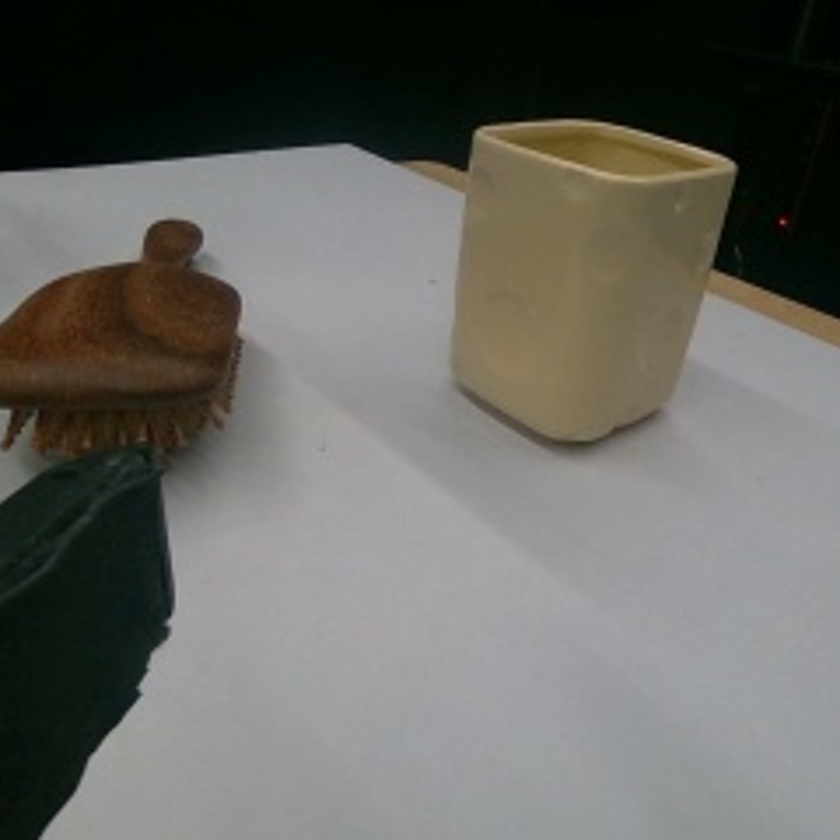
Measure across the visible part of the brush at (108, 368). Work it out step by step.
Physical span ≈ 9.9 cm
Edges: (9, 424), (235, 297)
Span in the image = √((235 - 9)² + (424 - 297)²) = 259 px
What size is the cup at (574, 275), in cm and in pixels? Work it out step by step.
Physical span ≈ 13.6 cm
Edges: (536, 431), (612, 126)
Span in the image = √((612 - 536)² + (431 - 126)²) = 314 px
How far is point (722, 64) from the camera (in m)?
1.13
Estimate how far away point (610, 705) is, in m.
0.20
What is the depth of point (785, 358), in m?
0.41
